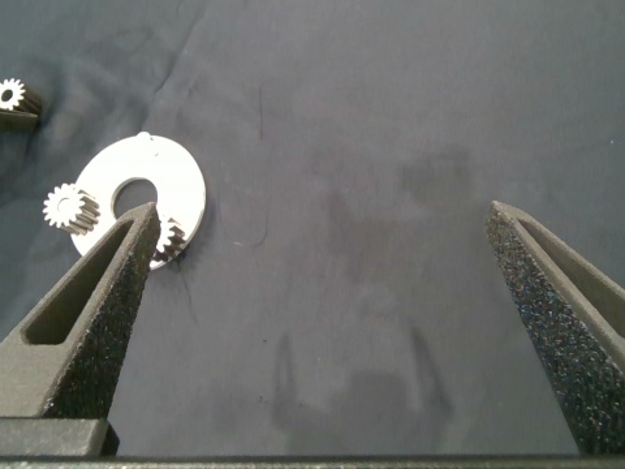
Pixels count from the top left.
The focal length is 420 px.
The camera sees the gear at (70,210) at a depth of 38.3 centimeters.
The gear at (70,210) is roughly 4.7 centimeters across.
